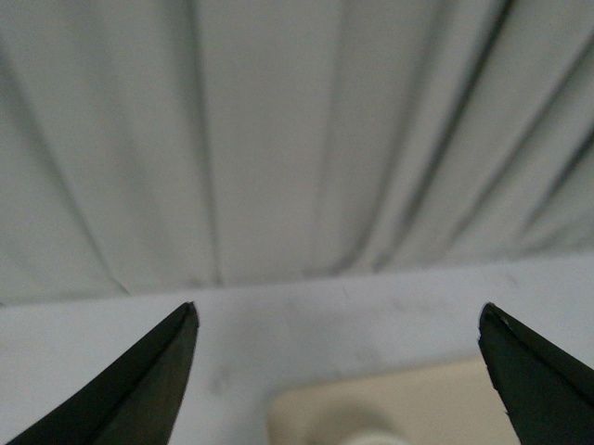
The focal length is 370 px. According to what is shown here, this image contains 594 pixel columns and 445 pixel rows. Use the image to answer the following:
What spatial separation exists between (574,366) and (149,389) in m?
0.086

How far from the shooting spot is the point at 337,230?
417mm

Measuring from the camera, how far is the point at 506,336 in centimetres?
8.6

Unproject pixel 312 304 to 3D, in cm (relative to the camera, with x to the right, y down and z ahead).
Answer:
(1.9, 9.8, 47.2)

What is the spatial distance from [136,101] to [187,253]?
191 mm

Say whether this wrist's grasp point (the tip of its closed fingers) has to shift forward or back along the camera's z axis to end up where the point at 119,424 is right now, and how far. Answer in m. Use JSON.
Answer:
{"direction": "back", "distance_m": 0.037}

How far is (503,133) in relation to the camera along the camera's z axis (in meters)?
0.321

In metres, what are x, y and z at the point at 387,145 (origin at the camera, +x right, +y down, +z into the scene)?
(0.081, -0.074, 0.333)

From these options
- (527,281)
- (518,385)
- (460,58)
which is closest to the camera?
(518,385)

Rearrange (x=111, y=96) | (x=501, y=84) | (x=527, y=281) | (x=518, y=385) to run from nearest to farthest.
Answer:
(x=518, y=385) → (x=111, y=96) → (x=501, y=84) → (x=527, y=281)

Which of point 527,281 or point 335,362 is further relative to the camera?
point 527,281

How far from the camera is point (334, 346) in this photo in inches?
17.14

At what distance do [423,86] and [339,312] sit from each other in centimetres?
28.4

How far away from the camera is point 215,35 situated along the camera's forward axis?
0.734ft

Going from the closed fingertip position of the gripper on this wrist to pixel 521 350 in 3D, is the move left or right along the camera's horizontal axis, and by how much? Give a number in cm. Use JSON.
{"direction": "right", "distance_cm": 4.1}

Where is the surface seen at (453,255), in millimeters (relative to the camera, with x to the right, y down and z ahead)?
(213, 38, 504)

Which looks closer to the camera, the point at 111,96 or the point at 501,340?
the point at 501,340

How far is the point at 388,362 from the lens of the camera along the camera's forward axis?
0.425m

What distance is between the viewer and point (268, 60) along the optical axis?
241 mm

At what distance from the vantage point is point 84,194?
1.009 feet

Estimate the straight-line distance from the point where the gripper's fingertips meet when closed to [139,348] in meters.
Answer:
0.049

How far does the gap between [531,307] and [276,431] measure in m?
0.371

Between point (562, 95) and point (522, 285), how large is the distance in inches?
11.87

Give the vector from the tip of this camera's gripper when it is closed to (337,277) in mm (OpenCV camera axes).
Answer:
(46, 47, 403)

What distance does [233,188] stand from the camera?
0.326 m

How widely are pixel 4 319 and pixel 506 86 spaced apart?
1.862 ft

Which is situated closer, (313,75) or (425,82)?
(313,75)
